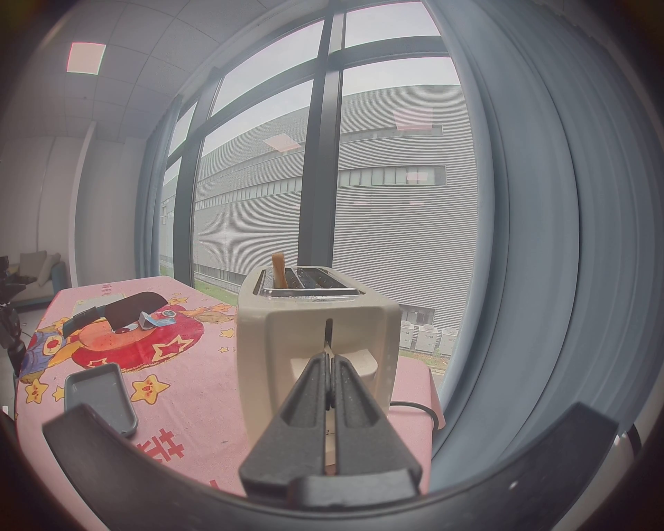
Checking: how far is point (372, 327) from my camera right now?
12.2 centimetres from the camera.
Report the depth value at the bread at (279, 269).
Maybe 16.7 centimetres.
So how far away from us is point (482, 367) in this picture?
Maybe 32.9 centimetres.
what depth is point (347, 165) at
Close to 66.1 centimetres.
